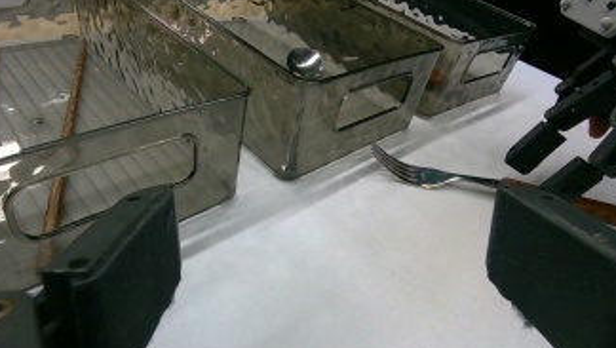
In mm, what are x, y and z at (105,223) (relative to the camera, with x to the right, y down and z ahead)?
(-39, 10, 78)

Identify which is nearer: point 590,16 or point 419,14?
point 590,16

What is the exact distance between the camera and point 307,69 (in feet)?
1.26

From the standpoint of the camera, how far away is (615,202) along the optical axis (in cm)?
34.4

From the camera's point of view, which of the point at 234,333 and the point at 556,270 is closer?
the point at 556,270

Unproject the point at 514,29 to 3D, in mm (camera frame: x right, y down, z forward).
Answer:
(219, -153, 439)

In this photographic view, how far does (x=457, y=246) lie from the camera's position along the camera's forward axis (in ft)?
0.87

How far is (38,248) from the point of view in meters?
0.18

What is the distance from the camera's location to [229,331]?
192 millimetres

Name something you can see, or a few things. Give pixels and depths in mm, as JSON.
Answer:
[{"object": "fork", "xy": [432, 175], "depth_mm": 310}]

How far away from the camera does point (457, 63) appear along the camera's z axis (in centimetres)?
35.8

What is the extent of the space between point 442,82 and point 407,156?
8.3 cm

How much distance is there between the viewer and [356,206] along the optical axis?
277 millimetres

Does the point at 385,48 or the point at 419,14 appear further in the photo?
the point at 419,14

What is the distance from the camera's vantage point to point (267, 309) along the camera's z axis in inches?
8.07

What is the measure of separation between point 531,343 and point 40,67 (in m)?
0.39

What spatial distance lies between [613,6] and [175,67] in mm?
264

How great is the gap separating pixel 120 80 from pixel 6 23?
0.367ft
